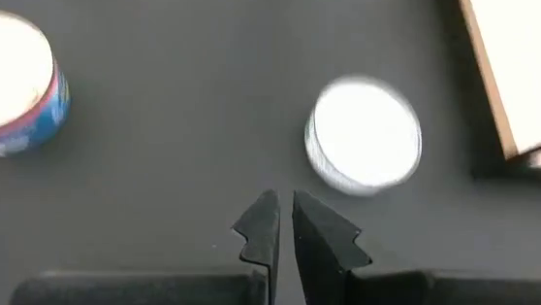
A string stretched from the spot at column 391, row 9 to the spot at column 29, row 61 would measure 345 millimeters.
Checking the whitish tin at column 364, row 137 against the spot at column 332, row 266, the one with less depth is the spot at column 332, row 266.
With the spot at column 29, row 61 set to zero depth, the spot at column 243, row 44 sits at 94 millimeters.
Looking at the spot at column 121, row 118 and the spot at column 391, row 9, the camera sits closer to the spot at column 121, row 118.
